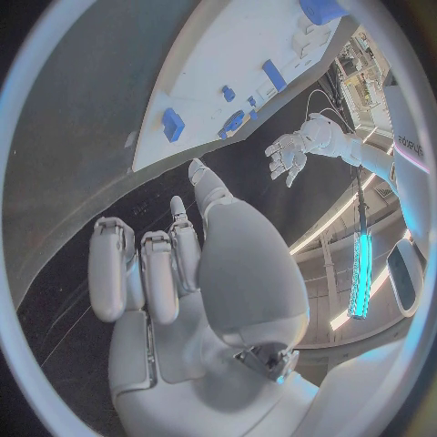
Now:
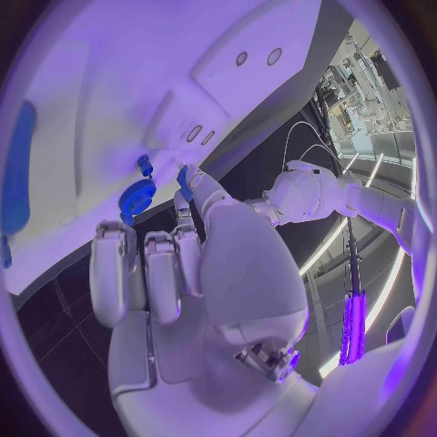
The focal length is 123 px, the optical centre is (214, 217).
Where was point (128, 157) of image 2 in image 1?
[248, 94]
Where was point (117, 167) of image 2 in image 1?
[244, 96]
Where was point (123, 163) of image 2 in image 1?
[246, 95]
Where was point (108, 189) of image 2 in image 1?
[232, 107]
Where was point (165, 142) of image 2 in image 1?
[261, 92]
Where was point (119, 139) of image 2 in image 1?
[254, 84]
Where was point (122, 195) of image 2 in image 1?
[230, 114]
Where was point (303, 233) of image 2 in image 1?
[319, 189]
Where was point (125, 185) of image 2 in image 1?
[236, 108]
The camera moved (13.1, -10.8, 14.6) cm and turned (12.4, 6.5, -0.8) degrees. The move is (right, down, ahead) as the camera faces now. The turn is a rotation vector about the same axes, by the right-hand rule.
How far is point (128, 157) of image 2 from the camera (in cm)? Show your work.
In image 1: (248, 94)
Lens distortion: too large to triangulate
Depth ≈ 9.7 cm
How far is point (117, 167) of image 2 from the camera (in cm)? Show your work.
In image 1: (244, 96)
Lens distortion: too large to triangulate
Depth ≈ 9.3 cm
